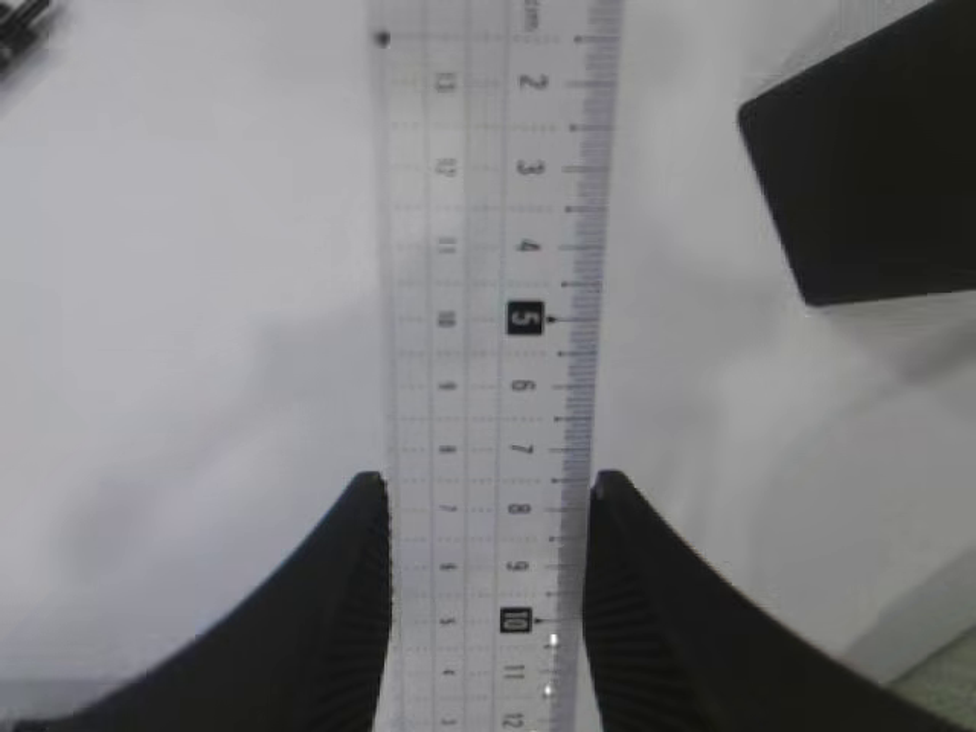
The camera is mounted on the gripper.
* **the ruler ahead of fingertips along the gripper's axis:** 0.6 centimeters.
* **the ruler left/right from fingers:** 0.2 centimeters to the right.
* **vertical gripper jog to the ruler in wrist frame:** 6.2 centimeters up.
